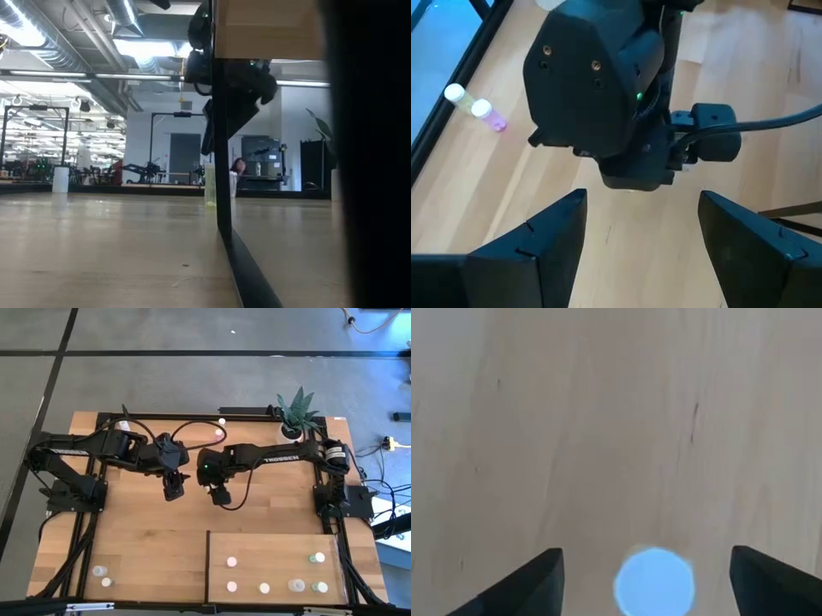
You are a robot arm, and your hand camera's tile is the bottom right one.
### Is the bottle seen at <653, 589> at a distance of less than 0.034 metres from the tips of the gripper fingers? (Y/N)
Y

